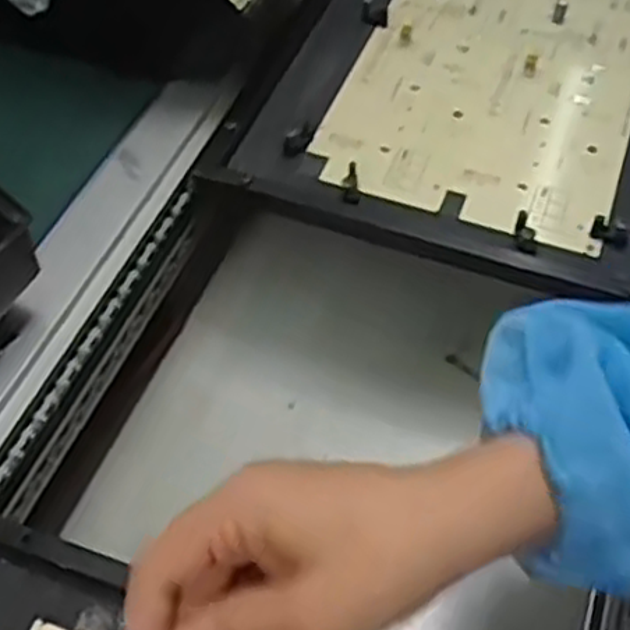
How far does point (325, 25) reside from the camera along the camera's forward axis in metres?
0.567

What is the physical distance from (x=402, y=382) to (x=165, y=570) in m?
0.253

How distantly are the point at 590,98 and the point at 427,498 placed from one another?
0.318m

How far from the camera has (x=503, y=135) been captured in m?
0.525

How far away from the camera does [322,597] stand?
1.020ft

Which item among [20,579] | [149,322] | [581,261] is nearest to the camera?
[20,579]

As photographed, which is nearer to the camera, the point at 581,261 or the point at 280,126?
the point at 581,261

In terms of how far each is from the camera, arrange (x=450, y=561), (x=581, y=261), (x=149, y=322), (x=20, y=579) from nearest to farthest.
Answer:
(x=450, y=561), (x=20, y=579), (x=581, y=261), (x=149, y=322)

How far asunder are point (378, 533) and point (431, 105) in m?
0.301

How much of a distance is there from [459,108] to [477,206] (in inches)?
3.02

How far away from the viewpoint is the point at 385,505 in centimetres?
32.0

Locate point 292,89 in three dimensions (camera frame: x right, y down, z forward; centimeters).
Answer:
(-1.3, -13.2, 52.9)

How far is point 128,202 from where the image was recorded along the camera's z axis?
0.489 m

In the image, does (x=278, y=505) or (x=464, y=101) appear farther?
(x=464, y=101)

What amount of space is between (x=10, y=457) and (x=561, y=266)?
27.7cm

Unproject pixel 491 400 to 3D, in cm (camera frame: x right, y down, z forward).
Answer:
(7.1, 3.4, 36.5)

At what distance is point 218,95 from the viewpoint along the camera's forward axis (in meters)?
0.514

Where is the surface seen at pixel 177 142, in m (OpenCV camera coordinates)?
(-0.075, -0.095, 0.503)

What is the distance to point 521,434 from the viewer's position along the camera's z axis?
33.3 centimetres

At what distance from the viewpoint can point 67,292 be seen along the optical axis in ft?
1.511

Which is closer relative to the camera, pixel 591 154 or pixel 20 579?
pixel 20 579

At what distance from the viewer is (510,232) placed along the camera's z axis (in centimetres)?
48.2

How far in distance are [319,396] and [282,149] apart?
0.149m
